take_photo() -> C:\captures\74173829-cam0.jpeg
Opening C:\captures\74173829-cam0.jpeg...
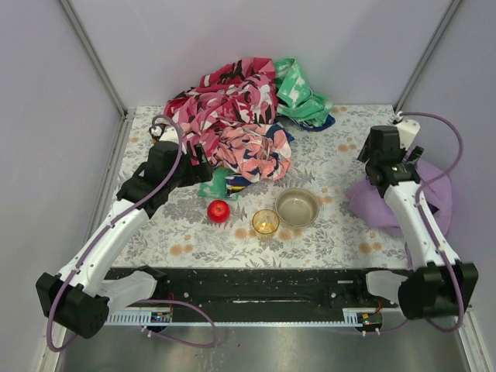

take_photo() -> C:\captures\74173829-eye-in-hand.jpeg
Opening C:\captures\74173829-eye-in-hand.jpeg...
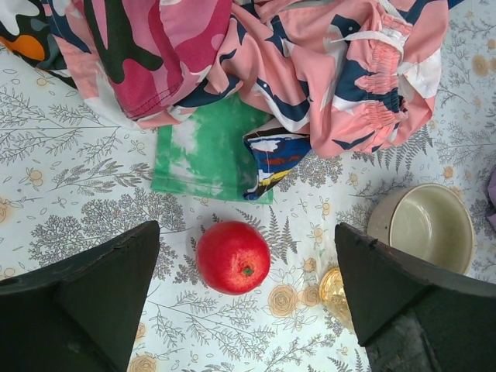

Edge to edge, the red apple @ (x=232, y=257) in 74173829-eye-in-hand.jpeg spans 0.077 meters.
